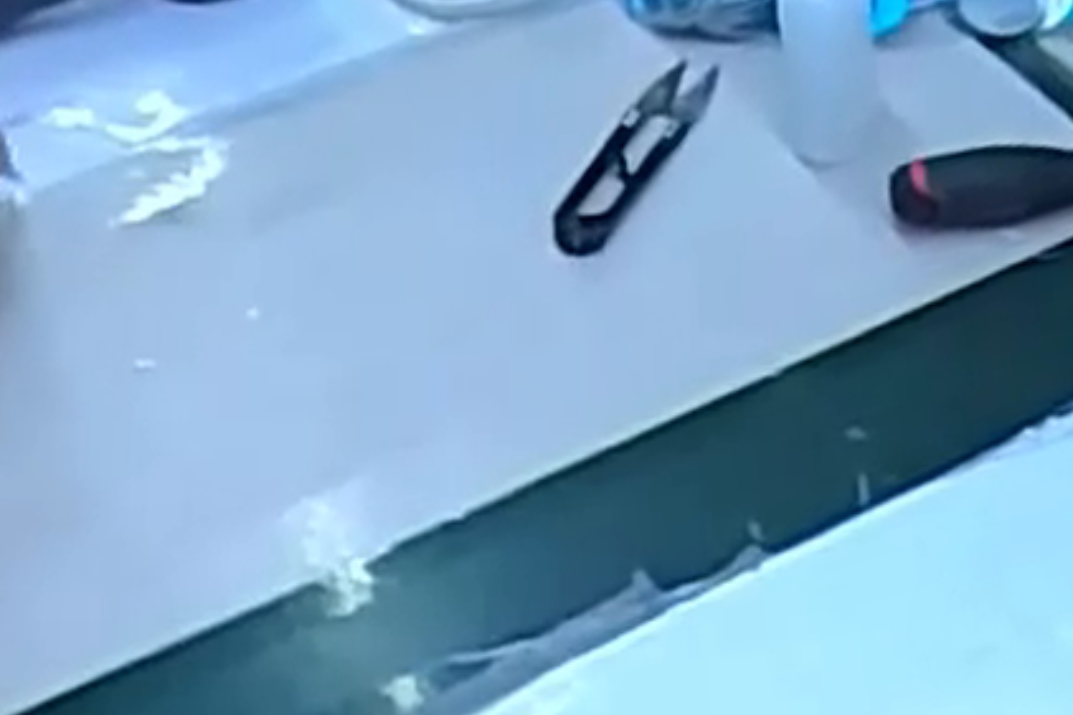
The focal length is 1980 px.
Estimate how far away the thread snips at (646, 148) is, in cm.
65.9
